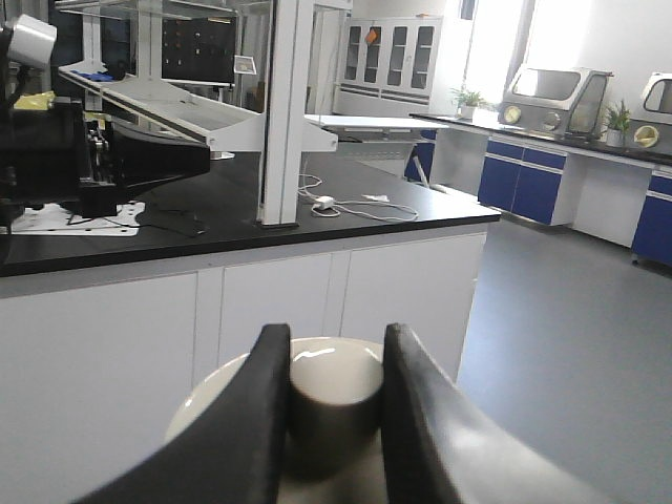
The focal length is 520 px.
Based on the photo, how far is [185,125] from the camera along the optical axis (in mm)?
1206

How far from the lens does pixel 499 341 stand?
243.8 centimetres

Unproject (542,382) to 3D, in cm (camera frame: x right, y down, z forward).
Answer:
(84.8, 60.3, 213.2)

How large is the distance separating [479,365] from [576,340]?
2.092 ft

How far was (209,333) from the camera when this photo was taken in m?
1.153

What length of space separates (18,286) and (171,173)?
67.3 cm

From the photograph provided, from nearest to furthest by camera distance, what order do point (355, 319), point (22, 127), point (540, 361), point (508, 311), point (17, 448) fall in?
point (22, 127) < point (17, 448) < point (355, 319) < point (540, 361) < point (508, 311)

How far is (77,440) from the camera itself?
3.490ft

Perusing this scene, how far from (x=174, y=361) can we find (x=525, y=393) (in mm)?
1468

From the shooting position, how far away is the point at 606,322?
9.026 ft

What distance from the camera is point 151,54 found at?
6.322 ft

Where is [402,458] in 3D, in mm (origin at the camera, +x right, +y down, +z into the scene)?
(11, 35, 83)

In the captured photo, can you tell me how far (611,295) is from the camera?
123.56 inches

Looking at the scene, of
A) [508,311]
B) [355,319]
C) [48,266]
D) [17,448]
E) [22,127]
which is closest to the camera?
[22,127]

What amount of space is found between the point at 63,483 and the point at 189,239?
22.25 inches

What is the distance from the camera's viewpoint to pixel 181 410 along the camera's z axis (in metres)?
0.112

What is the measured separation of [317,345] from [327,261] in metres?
1.156

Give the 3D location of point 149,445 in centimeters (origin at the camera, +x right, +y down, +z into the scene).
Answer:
(-40.9, 46.6, 115.7)

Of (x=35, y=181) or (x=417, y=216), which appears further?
(x=417, y=216)

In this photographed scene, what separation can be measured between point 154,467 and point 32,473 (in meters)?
1.210

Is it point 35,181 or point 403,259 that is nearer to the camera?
point 35,181

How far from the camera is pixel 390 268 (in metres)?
1.394

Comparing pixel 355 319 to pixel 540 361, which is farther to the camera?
pixel 540 361
